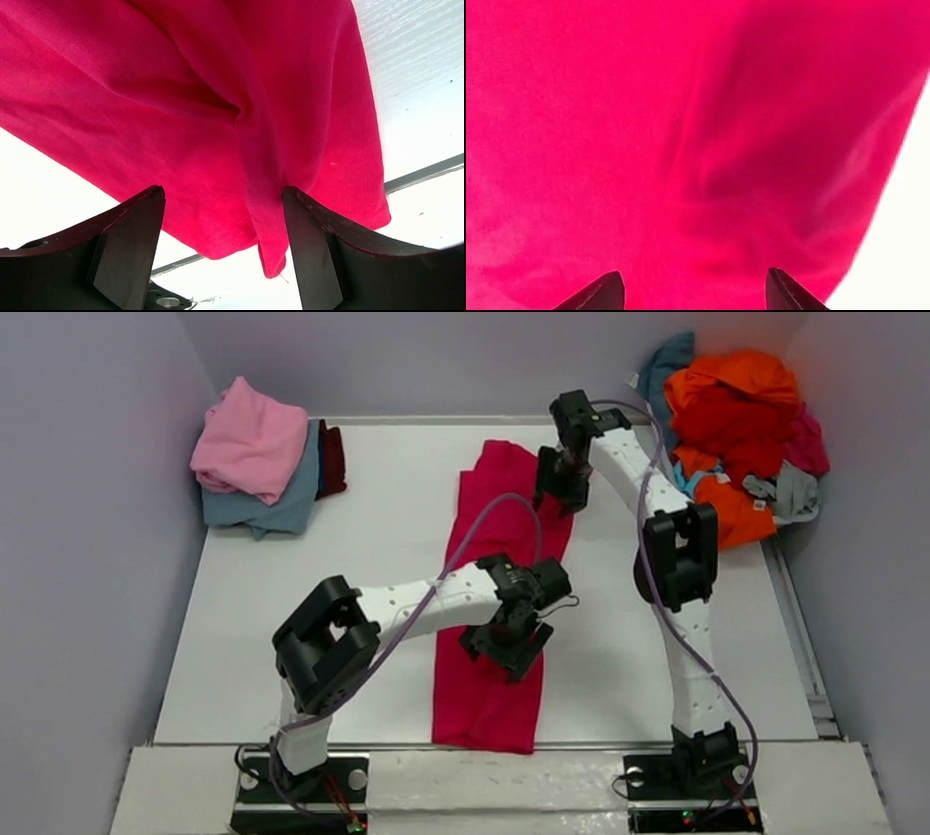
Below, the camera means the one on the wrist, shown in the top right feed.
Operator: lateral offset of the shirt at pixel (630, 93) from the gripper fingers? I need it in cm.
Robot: Left 2.2 centimeters
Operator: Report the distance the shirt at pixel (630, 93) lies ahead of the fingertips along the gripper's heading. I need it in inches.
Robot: 2.0 inches
